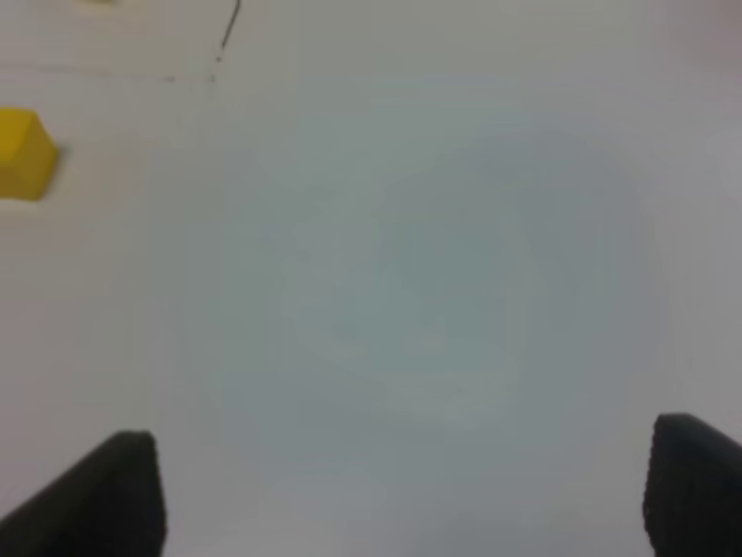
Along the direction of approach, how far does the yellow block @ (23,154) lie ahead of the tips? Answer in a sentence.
Only counting the approach direction, the yellow block @ (23,154) is forward of the fingertip plane by 308 millimeters.
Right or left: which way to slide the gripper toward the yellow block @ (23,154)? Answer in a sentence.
To reach the yellow block @ (23,154), the hand has to go left.
